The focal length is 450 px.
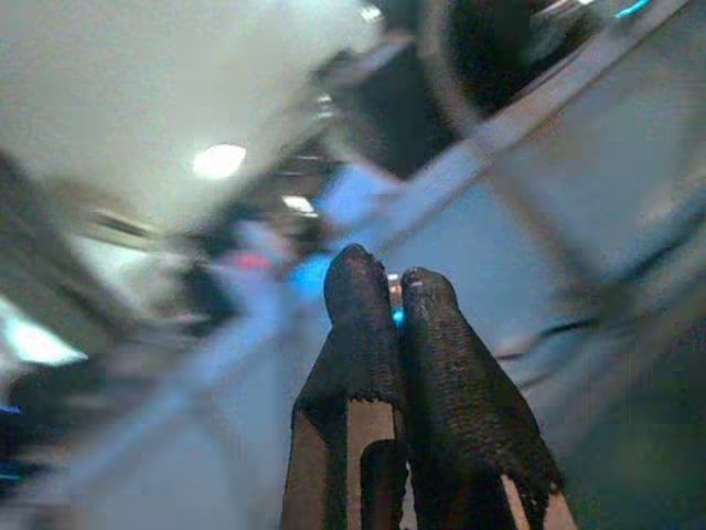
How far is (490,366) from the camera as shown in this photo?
68 millimetres

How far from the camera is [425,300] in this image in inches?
3.23

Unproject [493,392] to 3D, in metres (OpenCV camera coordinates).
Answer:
(0.019, 0.017, 0.063)

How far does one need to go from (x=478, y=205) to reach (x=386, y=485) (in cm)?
41.8

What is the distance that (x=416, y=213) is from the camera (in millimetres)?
447

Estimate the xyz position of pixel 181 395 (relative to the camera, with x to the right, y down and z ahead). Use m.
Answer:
(-0.182, 0.130, 0.461)

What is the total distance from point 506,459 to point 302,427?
0.03 m

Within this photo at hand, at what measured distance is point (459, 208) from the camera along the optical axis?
0.45 meters

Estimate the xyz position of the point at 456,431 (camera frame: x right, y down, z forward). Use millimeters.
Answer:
(13, 21, 58)

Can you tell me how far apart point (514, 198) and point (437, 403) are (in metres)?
0.43

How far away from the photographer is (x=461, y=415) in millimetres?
59

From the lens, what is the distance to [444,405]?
0.06 metres

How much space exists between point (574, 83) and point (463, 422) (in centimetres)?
50.0

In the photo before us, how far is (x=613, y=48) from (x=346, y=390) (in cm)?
54.2

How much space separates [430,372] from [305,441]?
21mm

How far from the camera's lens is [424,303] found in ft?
0.27

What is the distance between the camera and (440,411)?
0.06 meters

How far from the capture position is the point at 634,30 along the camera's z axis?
1.496 feet
